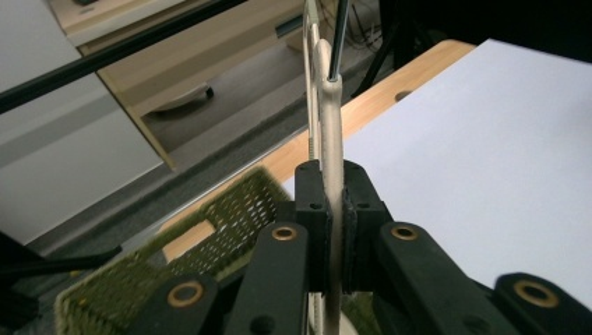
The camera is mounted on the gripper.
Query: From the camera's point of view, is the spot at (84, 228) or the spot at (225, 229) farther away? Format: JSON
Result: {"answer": "spot at (84, 228)"}
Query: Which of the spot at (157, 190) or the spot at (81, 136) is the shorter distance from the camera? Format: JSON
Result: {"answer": "spot at (81, 136)"}
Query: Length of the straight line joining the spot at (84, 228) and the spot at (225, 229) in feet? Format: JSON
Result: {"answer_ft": 4.5}
